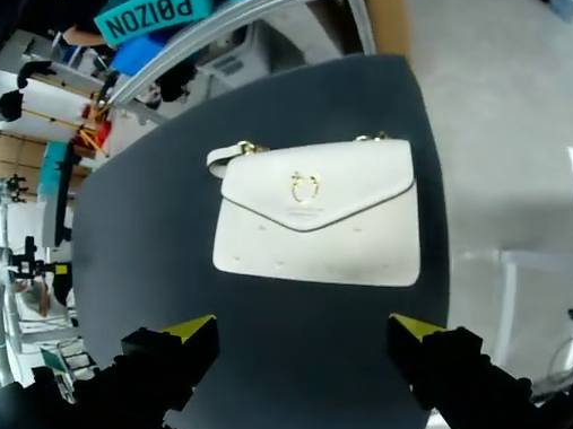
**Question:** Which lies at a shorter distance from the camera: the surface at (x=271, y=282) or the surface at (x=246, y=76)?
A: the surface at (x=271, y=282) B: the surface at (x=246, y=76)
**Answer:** A

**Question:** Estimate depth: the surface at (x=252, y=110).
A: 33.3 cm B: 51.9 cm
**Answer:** A

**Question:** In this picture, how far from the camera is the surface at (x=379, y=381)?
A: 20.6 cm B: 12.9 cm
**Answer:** A

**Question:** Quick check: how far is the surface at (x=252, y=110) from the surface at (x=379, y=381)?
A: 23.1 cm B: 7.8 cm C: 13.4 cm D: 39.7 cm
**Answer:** D

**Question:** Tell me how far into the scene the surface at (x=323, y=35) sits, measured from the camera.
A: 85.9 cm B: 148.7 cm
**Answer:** A

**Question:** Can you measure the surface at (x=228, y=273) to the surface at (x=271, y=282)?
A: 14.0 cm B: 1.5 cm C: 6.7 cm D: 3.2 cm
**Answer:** C

